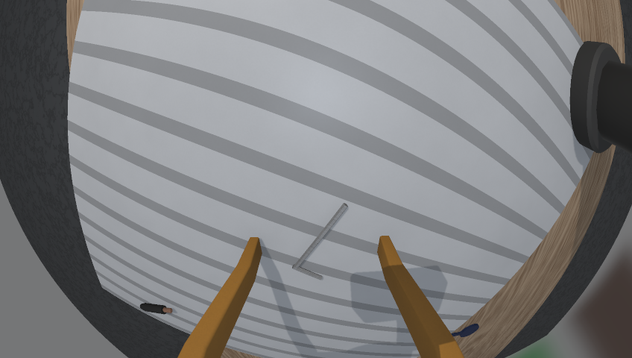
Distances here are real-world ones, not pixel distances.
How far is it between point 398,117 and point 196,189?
12.0cm

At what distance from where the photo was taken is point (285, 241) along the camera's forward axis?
0.145m

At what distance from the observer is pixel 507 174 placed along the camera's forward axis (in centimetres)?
12.3

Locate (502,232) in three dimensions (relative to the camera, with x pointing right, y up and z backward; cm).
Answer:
(14.5, -4.1, -14.3)

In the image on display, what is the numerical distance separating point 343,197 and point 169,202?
0.362 ft

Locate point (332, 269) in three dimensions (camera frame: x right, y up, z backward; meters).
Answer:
(0.011, -0.062, -0.155)

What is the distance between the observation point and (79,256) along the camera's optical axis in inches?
58.65

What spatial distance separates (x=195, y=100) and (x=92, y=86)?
8.7 cm

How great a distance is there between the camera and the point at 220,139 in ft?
0.385

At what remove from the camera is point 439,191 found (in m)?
0.128

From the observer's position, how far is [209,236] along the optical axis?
0.478 ft

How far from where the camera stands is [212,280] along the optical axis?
0.166 meters

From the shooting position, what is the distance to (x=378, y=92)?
10.6 cm

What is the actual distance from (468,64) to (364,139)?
70mm
